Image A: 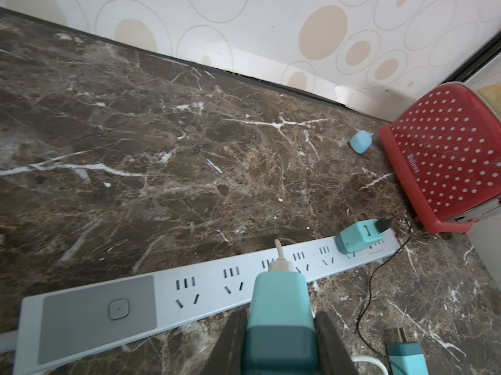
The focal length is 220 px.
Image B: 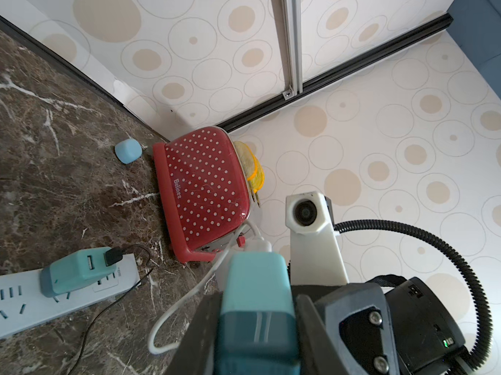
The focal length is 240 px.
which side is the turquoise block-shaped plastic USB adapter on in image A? right
